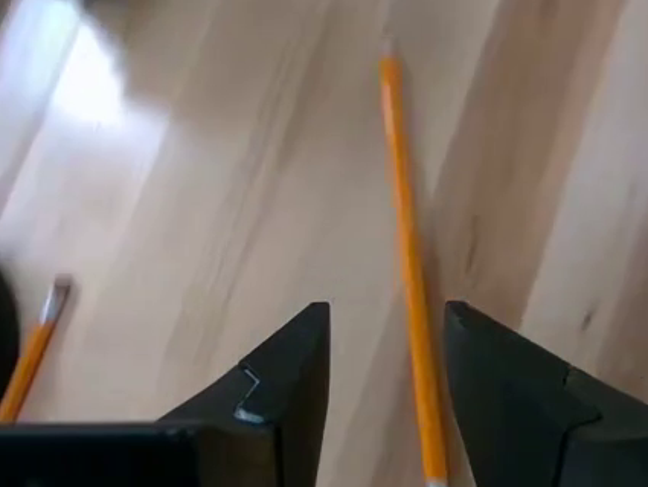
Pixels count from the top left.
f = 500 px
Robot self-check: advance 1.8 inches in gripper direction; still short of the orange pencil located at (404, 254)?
Yes

